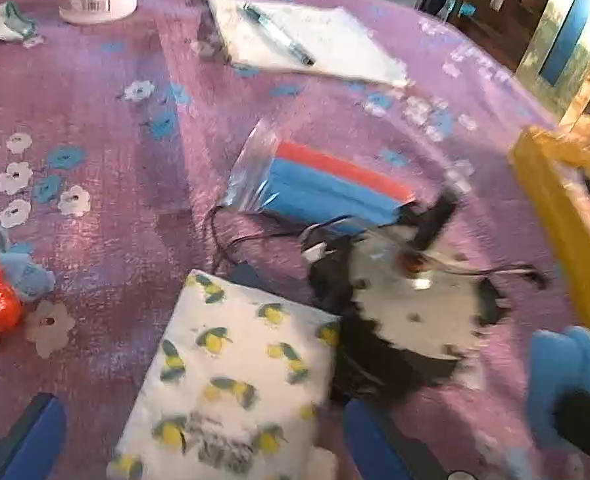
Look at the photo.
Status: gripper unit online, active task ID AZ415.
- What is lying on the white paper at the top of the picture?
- A pen
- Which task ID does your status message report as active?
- AZ415
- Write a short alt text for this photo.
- Assorted small items lie on a purple flowered tablecloth, seen from a robot's gripper camera.
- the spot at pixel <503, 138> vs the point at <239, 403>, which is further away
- That's the spot at pixel <503, 138>.
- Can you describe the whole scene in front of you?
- You are looking at a table covered with a purple cloth patterned with white and blue flowers. On it are a white item with a yellow and green print, a red and blue item in clear wrapping, a dark and pale device with thin wires, and some white paper with a pen on it. Part of a yellow object shows at the right edge.
